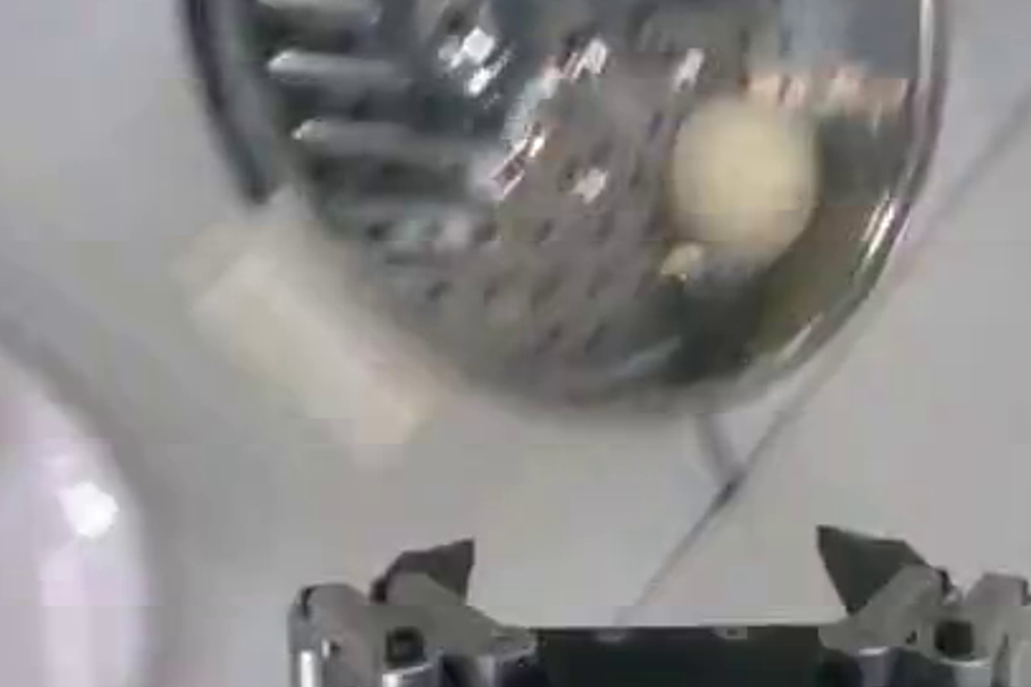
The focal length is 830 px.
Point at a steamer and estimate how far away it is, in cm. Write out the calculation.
Location: (556, 107)
Edge pixels: (221, 143), (933, 143)
Span in the image = 933 - 221 = 712 px
Real span ≈ 28.0 cm
Distance from the camera = focal length · real span / span in the image = 830 · 28.0 / 712 = 32.6 cm
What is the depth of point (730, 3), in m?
0.383
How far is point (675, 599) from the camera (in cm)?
58.2
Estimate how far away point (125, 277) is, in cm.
39.8
